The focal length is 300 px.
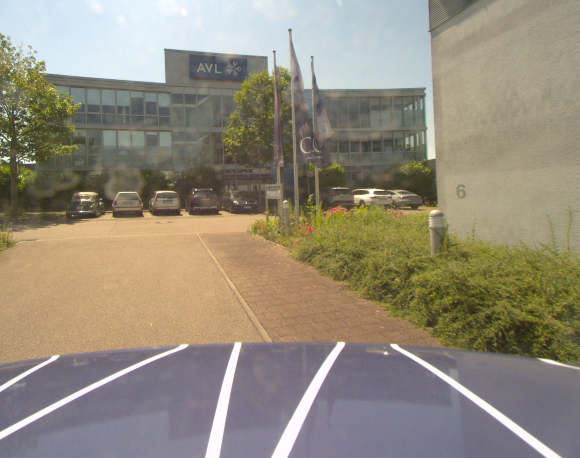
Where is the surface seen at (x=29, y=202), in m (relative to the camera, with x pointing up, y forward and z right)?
(1.68, 18.16, -18.07)

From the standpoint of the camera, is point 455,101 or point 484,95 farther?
point 455,101

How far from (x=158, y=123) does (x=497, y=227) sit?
25.5m

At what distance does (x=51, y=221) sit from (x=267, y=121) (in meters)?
14.5

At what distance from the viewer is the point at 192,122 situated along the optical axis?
92.8ft

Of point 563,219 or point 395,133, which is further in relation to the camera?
point 395,133

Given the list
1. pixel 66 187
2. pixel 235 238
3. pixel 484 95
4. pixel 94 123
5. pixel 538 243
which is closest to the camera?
pixel 538 243

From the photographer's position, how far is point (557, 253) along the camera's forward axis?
7.37 meters

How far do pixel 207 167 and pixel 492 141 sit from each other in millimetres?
19961

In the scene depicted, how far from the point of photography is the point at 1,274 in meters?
5.56

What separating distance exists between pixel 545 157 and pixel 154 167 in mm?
25391

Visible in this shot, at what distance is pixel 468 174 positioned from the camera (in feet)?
29.3

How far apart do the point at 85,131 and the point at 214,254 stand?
22.9m

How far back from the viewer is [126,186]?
21.7m

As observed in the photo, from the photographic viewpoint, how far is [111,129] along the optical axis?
2315 cm

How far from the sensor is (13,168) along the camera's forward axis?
1434cm

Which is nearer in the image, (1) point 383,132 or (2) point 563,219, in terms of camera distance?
(2) point 563,219

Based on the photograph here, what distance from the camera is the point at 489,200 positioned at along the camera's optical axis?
850 centimetres

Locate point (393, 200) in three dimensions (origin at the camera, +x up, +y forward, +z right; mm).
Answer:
(2051, 22229, 6713)

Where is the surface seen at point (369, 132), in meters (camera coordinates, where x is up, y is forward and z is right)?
(10.08, 32.55, 7.93)

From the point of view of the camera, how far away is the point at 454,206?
31.2 feet

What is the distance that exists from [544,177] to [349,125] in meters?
26.4

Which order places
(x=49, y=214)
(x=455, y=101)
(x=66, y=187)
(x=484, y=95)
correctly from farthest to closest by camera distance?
1. (x=66, y=187)
2. (x=49, y=214)
3. (x=455, y=101)
4. (x=484, y=95)
